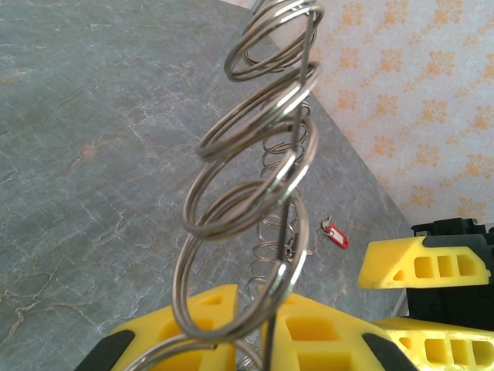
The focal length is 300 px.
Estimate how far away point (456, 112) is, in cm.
60.6
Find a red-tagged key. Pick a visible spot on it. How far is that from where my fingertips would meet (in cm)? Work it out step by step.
Where the fingertips would meet: pixel (247, 298), depth ≈ 9.4 cm
Red-tagged key: pixel (334, 236), depth ≈ 45.8 cm
Forward = object depth - fingertip depth = 45.8 - 9.4 = 36.4 cm
Right of the fingertips ≈ 13.7 cm
Down from the fingertips ≈ 4.2 cm
Distance = √(forward² + right² + down²) = √(36.4² + 13.7² + 4.2²) = 39.1 cm
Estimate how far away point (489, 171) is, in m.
0.596
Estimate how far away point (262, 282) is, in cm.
34.3
